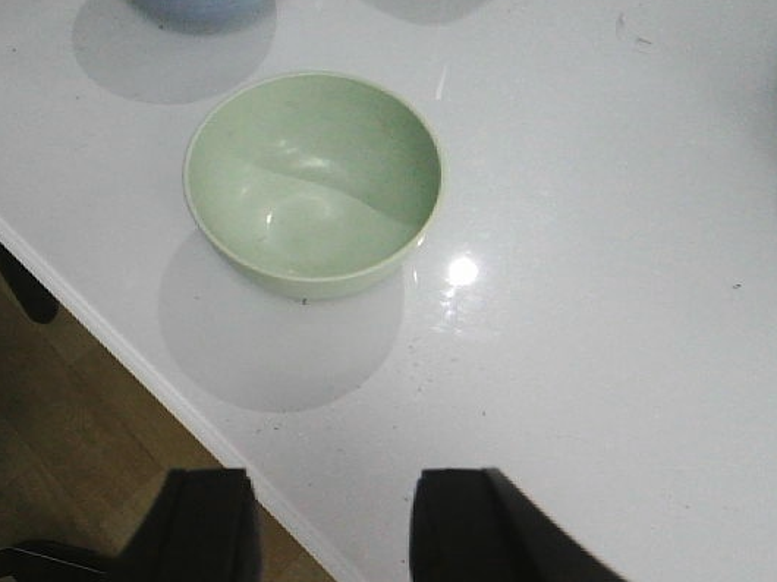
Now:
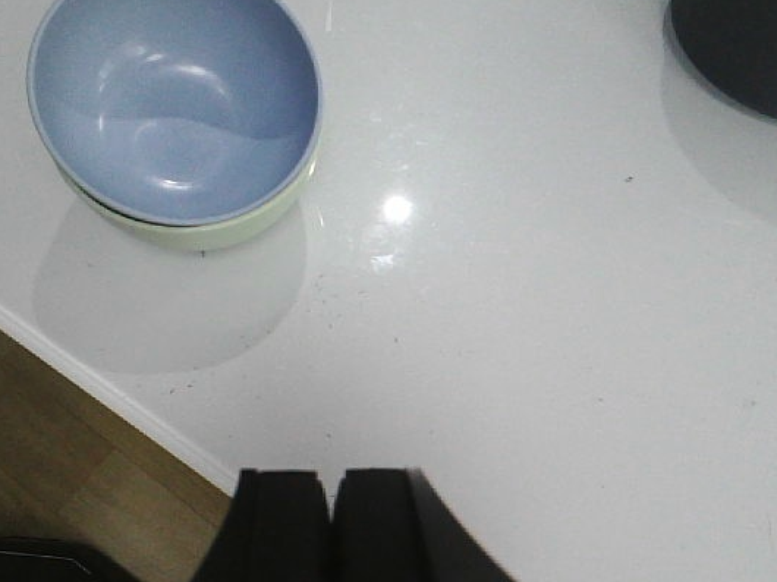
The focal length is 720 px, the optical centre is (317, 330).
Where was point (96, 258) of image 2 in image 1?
[202, 292]
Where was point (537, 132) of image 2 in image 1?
[646, 227]
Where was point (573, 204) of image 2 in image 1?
[677, 303]
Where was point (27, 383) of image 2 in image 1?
[88, 392]
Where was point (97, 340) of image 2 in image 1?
[194, 370]
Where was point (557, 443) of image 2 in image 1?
[637, 544]
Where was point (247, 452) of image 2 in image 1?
[323, 502]
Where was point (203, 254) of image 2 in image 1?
[303, 302]
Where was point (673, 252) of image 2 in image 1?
[775, 367]
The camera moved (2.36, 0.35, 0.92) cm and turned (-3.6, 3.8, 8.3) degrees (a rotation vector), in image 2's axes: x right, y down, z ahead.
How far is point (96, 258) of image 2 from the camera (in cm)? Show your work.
Same point in image 1: (202, 292)
Lens distortion: small
With the camera's turn undone = (202, 292) rotated by (3.6, -3.8, -8.3) degrees = (144, 267)
Disparity in x = 144 − 96 = 48 px
Pixels from centre = 144 − 317 = -173 px
Depth = (focal length × move right − pixels from centre × move ahead) / disparity = (720 × 2.36 − (-173) × 0.92) / 48 = (1699.2 − (-159.16)) / 48 = 1858.36 / 48 = 38.7 cm
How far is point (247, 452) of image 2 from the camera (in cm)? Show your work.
Same point in image 1: (323, 502)
Lens distortion: small
With the camera's turn undone = (323, 502) rotated by (3.6, -3.8, -8.3) degrees = (297, 456)
Disparity in x = 297 − 247 = 50 px
Pixels from centre = 297 − 317 = -20 px
Depth = (focal length × move right − pixels from centre × move ahead) / disparity = (720 × 2.36 − (-20) × 0.92) / 50 = (1699.2 − (-18.4)) / 50 = 1717.6 / 50 = 34.4 cm
